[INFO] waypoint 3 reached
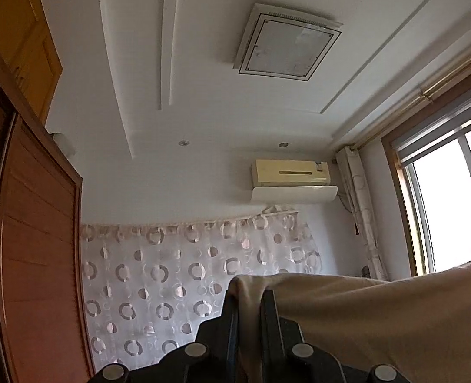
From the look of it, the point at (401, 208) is 1.98 metres from the camera.
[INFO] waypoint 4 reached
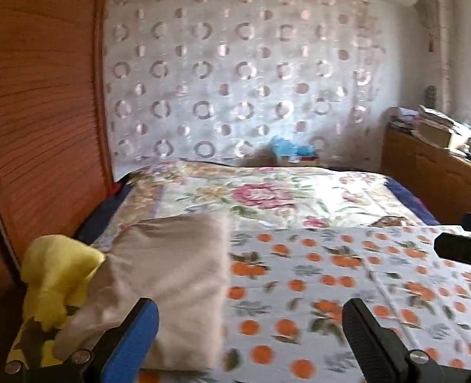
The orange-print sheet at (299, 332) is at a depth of 0.21 metres.
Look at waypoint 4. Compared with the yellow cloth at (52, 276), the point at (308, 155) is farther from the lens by 1.62 metres.
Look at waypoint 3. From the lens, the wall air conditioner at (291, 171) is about 2.44 metres away.
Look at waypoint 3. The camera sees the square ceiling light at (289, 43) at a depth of 1.24 metres.
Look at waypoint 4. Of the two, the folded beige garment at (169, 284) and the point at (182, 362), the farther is the folded beige garment at (169, 284).
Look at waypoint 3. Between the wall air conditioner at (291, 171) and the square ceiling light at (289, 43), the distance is 1.37 metres.
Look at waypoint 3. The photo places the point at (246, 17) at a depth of 1.14 metres.
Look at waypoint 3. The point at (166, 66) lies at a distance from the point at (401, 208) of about 2.06 metres.
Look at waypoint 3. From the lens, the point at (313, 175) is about 2.48 metres away.
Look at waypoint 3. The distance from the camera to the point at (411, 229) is 1.87 metres.
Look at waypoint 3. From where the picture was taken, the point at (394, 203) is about 2.05 metres away.
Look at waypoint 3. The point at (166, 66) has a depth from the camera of 1.39 metres.
